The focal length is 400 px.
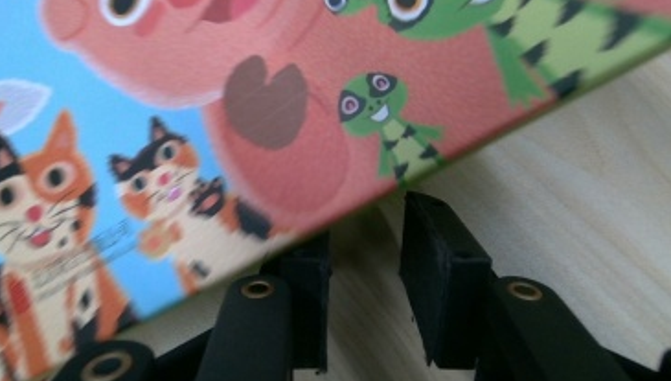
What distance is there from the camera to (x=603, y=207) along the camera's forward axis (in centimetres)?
11.7

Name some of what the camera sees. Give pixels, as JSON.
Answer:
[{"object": "book", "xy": [168, 85]}]

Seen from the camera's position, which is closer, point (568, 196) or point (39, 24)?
point (39, 24)

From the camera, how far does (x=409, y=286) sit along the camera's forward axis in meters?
0.10

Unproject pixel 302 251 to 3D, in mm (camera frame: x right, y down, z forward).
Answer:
(-6, 10, 68)

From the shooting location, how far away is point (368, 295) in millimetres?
109

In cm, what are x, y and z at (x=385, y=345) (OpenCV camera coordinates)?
(1.3, 4.1, 10.5)

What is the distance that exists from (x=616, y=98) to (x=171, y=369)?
144 millimetres

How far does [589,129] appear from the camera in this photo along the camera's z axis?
12.4cm

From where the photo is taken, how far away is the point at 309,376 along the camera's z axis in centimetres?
10.2

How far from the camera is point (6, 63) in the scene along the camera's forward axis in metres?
0.07

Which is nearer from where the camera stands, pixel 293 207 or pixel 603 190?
pixel 293 207

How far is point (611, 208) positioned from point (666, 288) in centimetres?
2.5

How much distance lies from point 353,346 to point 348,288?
0.60 inches

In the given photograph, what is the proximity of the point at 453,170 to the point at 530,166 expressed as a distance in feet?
0.08

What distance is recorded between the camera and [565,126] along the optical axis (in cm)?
12.5

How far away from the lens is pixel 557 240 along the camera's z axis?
0.11 meters
